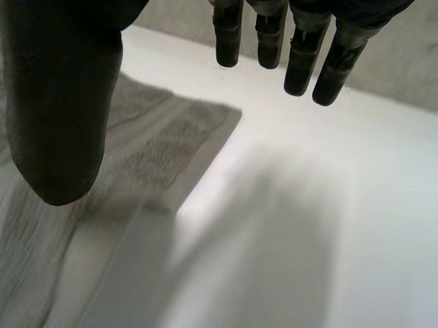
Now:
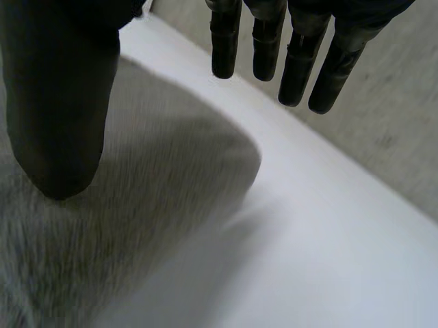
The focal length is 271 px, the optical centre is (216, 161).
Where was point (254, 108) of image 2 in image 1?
[185, 59]
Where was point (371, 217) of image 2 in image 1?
[298, 110]
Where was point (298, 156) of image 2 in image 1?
[227, 83]
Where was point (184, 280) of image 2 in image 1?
[99, 188]
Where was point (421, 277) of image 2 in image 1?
[339, 139]
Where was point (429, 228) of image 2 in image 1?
[368, 103]
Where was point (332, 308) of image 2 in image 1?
[233, 177]
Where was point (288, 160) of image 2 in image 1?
[215, 89]
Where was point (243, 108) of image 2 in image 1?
[173, 62]
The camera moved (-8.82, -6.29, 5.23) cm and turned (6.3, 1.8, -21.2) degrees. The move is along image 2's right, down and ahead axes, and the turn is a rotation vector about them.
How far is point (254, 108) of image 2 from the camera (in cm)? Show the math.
Same point in image 1: (185, 59)
Lens distortion: small
With the camera's turn undone = (185, 59) rotated by (-6.3, -1.8, 21.2) degrees = (210, 85)
Disparity in x = 210 - 254 = -44 px
Pixels from centre = 210 - 216 = -6 px
Depth = (focal length × move right - pixels from centre × move ahead) / disparity = (271 × (-8.82) - (-6) × 5.23) / (-44) = (-2390.22 - (-31.38)) / (-44) = -2358.84 / (-44) = 53.6 cm
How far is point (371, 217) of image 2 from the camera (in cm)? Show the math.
Same point in image 1: (298, 110)
Lens distortion: small
With the camera's turn undone = (298, 110) rotated by (-6.3, -1.8, 21.2) degrees = (296, 171)
Disparity in x = 296 - 371 = -75 px
Pixels from centre = 296 - 216 = 80 px
Depth = (focal length × move right - pixels from centre × move ahead) / disparity = (271 × (-8.82) - 80 × 5.23) / (-75) = (-2390.22 - 418.4) / (-75) = -2808.62 / (-75) = 37.4 cm
